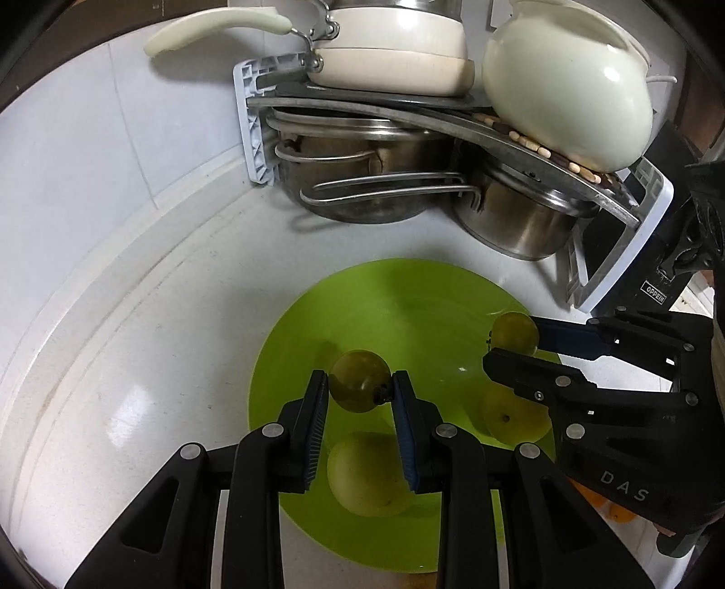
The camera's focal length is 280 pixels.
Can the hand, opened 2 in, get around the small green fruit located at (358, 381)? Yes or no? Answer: Yes.
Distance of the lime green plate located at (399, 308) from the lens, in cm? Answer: About 20.9 cm.
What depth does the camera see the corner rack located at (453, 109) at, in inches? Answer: 7.1 in.
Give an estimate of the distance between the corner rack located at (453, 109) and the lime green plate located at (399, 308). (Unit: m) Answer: Just about 0.176 m.
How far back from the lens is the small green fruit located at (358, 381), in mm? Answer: 111 mm or so.
